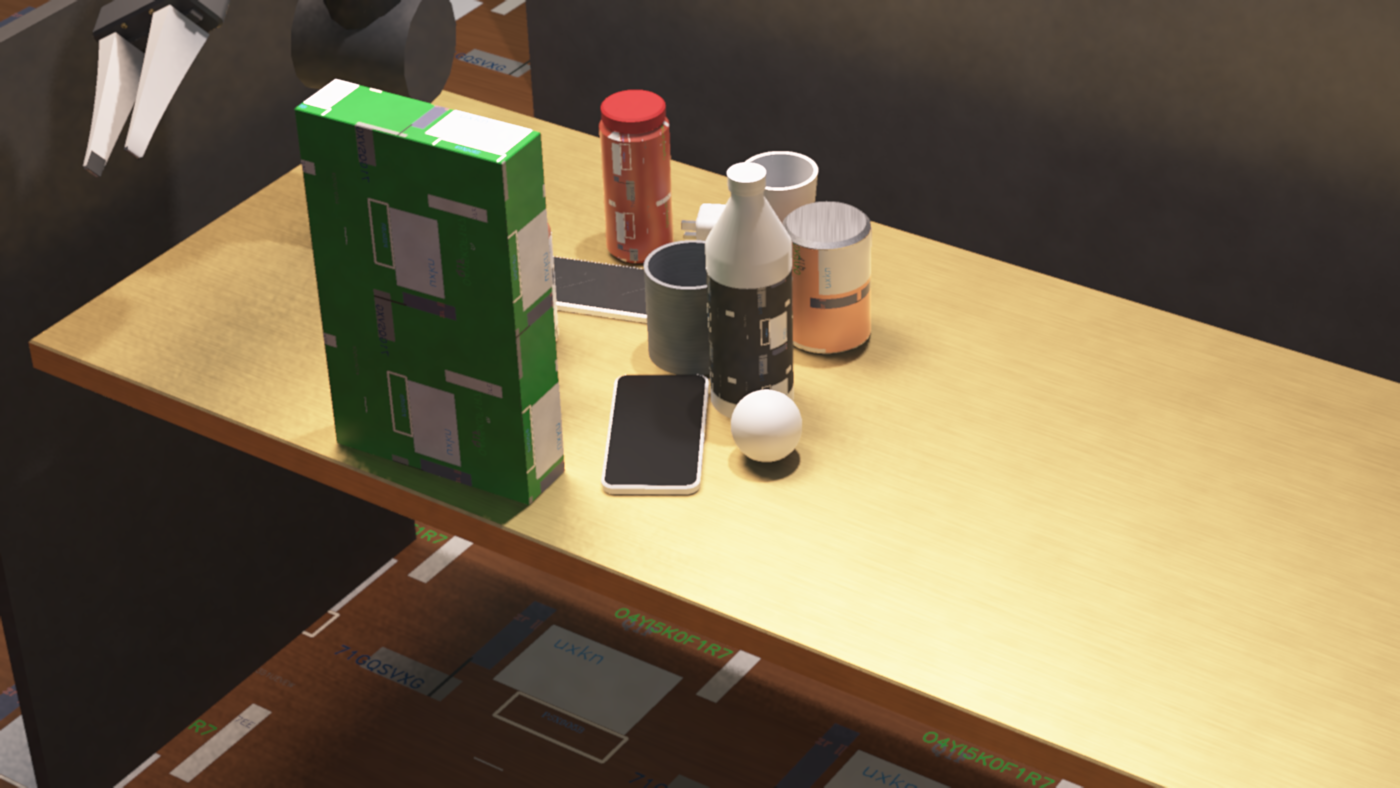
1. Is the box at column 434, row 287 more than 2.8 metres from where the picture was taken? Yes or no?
no
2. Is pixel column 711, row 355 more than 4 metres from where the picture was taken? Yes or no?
no
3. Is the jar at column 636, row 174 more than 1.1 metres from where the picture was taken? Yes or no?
yes
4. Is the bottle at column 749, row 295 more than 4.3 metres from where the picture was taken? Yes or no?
no
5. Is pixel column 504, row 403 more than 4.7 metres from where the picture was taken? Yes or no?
no
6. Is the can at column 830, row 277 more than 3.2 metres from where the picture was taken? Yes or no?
no
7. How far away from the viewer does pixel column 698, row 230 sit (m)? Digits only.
2.51
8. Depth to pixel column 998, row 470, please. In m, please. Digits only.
2.27
